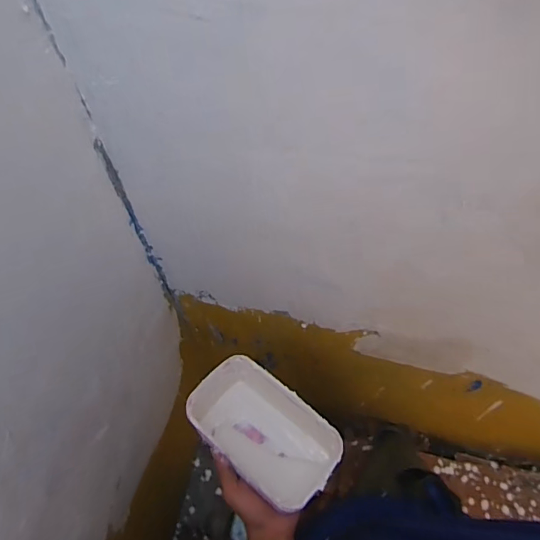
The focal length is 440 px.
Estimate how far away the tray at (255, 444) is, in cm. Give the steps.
Opposite edges: (206, 375), (324, 487)
Real size ≈ 21.0 cm
Apparent size = √((324 − 206)² + (487 − 375)²) = 163 px
Distance from the camera = focal length × real size / apparent size = 440 × 21.0 / 163 = 56.7 cm
